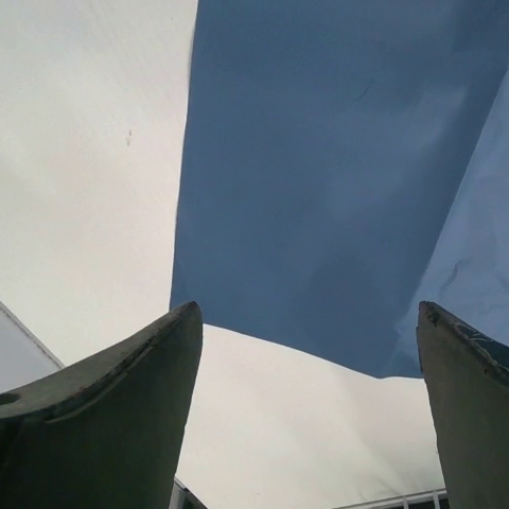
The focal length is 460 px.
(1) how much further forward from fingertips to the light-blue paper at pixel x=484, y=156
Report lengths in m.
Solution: 0.106
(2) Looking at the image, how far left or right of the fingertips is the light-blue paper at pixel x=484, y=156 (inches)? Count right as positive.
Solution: 3.5
